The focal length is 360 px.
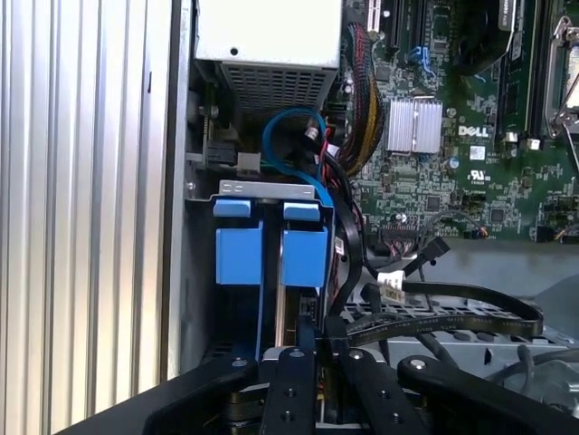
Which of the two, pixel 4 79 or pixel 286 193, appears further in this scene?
pixel 4 79

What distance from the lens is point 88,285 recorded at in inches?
12.53

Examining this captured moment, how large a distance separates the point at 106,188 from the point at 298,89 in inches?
8.49

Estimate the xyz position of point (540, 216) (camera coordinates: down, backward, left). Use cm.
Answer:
(-0.5, -31.2, -22.1)

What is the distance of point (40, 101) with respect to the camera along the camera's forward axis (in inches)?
12.13

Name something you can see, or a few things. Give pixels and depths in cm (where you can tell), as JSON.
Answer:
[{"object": "disk", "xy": [304, 258], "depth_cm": 16.8}, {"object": "looping blue wire", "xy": [289, 136]}]

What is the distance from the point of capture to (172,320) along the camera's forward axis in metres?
0.16

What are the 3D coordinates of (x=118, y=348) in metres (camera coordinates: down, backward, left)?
(0.115, -0.322, 0.155)

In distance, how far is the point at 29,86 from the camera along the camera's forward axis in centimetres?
30.7

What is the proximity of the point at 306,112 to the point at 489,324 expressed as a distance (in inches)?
6.01

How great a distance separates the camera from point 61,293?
317mm

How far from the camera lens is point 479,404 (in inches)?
3.41

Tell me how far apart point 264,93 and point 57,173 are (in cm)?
22.7

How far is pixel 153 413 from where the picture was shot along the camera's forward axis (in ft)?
0.27

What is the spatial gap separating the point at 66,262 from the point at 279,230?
0.24 m

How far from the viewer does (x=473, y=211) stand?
0.31 meters

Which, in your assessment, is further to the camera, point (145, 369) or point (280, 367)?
point (145, 369)
